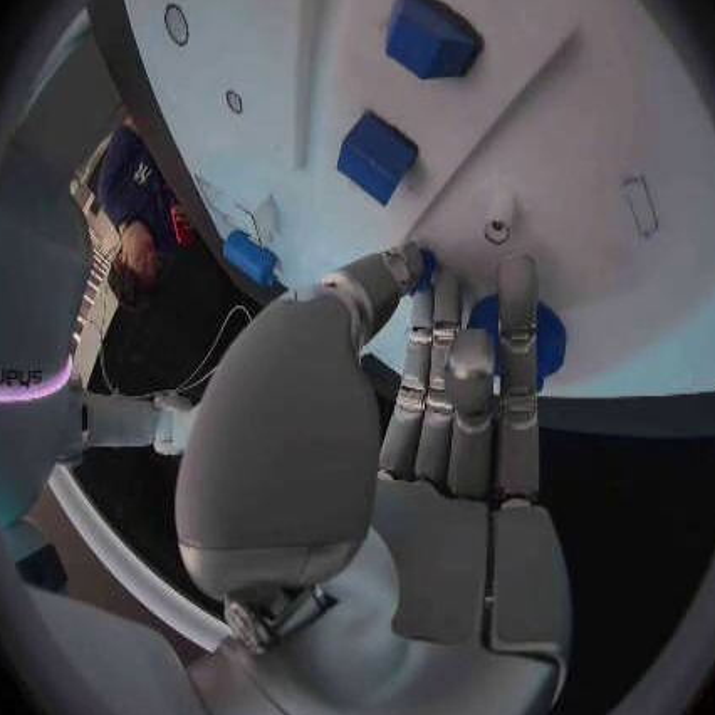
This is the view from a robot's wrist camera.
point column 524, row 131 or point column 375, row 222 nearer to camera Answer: Should be point column 524, row 131.
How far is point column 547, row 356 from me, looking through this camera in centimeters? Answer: Around 9.5cm.
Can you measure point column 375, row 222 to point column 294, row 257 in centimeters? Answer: About 12.7cm apart.
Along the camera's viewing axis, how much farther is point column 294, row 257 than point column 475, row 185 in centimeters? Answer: Roughly 14.5cm farther from the camera.
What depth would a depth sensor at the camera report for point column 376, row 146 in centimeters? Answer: The depth is 6.0cm.
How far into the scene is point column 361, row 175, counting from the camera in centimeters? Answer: Roughly 6.5cm from the viewpoint.
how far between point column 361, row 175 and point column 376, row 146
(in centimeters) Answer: They're about 0.9cm apart.
